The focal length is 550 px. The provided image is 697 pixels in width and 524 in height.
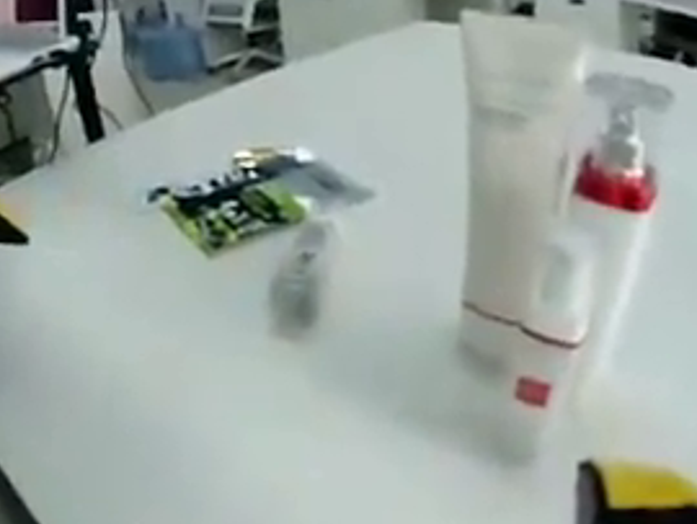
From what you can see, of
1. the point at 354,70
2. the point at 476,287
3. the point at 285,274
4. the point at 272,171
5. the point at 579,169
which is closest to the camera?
the point at 579,169

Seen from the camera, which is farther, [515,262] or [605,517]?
[515,262]

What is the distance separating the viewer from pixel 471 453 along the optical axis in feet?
0.830

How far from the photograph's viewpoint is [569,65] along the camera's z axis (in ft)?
0.679

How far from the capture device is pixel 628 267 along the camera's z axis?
224 mm

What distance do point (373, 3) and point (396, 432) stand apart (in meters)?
2.730

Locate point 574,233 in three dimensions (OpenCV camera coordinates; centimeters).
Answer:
(8.7, -1.0, 19.6)

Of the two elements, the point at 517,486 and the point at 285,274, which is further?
the point at 285,274

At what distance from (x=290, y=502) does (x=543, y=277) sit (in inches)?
5.85

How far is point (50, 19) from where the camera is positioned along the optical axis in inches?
22.41

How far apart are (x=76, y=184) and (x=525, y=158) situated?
0.479 m

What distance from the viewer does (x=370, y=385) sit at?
0.294 m

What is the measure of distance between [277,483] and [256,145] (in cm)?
42.2

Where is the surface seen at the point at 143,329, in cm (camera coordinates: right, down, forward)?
(-13.3, 4.5, 33.6)

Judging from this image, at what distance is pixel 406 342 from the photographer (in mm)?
322

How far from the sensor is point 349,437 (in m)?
0.265

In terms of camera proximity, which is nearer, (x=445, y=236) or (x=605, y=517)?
(x=605, y=517)

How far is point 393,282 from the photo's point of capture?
14.61 inches

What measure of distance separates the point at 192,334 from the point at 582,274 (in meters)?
0.237

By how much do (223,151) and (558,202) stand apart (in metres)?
0.426

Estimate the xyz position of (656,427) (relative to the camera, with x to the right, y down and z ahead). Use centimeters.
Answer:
(17.2, 9.0, 25.3)

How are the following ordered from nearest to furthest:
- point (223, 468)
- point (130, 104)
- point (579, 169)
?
point (579, 169) < point (223, 468) < point (130, 104)

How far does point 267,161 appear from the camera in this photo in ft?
1.765
